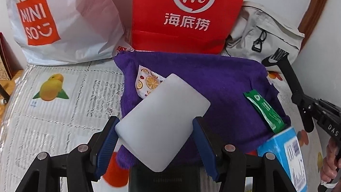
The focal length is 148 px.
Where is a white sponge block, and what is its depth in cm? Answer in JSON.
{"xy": [162, 122], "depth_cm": 11.2}
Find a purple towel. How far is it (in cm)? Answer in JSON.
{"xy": [218, 87], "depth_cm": 29.8}
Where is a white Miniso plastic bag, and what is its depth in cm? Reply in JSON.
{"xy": [46, 11], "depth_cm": 15.3}
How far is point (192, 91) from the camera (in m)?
0.135
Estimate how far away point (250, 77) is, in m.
0.317
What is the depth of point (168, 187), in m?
0.123
